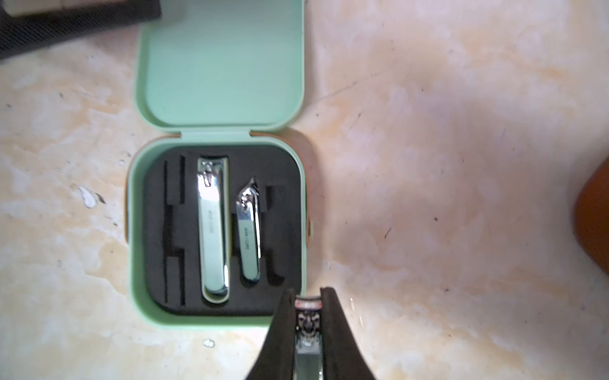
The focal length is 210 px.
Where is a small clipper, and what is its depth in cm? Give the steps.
Location: (248, 214)
Edges: (246, 184), (250, 281)
Size in pixels = sqrt((250 - 246)^2 + (281 - 184)^2) = 97 px
Real size: about 5.8 cm
Depth = focal length * real size / size in pixels = 210 * 5.8 / 97 = 12.6 cm
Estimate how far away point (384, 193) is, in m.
0.147
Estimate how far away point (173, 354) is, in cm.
14.5
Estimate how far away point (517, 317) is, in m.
0.141
